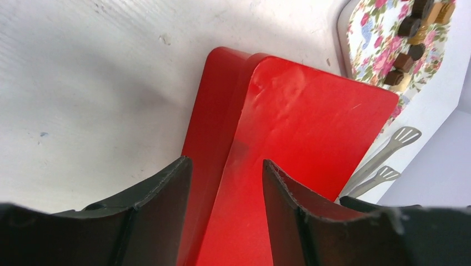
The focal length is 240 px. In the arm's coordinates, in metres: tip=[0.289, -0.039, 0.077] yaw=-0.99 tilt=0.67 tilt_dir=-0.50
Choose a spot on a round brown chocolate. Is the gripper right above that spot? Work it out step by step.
Round brown chocolate: at (416, 52)
Spot straight below the gripper: (214, 151)
Gap right in the picture ≈ 0.371 m
Gap up in the picture ≈ 0.005 m
Picture right, in the arm's axes = (cos(yaw), sin(yaw)) = (cos(-0.99), sin(-0.99)) = (0.549, -0.836)
Picture up, in the arm's axes = (-sin(yaw), cos(yaw)) = (0.836, 0.549)
Move = gap right * picture right + gap up * picture up = 0.371 * (0.549, -0.836) + 0.005 * (0.836, 0.549) = (0.208, -0.307) m
New position = tip + move = (0.289, -0.039) + (0.208, -0.307) = (0.497, -0.346) m
Length of the move = sqrt(0.208^2 + (-0.307)^2) = 0.371 m
Lined up (within 0.02 m)? 0.371 >= 0.02, so no
